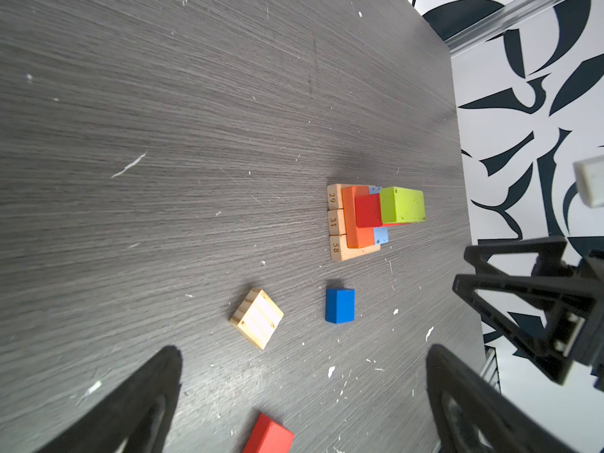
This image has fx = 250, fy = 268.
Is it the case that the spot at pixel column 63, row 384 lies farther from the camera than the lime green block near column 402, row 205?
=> No.
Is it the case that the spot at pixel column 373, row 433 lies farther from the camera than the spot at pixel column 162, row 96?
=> Yes.
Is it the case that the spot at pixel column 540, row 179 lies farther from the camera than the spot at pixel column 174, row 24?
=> Yes.
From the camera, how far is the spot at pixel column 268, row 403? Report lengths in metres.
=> 0.208m.
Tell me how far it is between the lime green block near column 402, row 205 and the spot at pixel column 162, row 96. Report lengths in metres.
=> I get 0.203m.
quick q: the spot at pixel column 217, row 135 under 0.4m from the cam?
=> Yes.
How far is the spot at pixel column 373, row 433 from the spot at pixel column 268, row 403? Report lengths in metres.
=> Somewhere around 0.164m.
